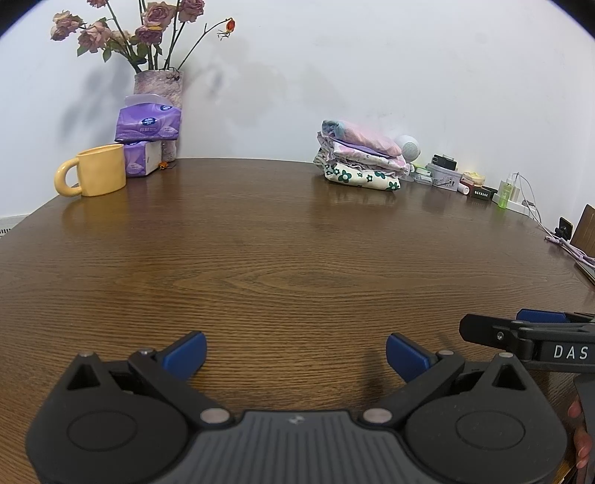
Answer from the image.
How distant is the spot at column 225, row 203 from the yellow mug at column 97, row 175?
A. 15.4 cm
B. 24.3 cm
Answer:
B
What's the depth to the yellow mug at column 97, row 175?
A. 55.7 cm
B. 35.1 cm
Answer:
B
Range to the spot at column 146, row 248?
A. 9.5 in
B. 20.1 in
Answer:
A
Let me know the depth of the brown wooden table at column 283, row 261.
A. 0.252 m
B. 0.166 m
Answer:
A
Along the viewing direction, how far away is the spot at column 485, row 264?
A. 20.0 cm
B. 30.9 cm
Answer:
B
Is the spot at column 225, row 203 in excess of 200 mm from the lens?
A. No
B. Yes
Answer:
B
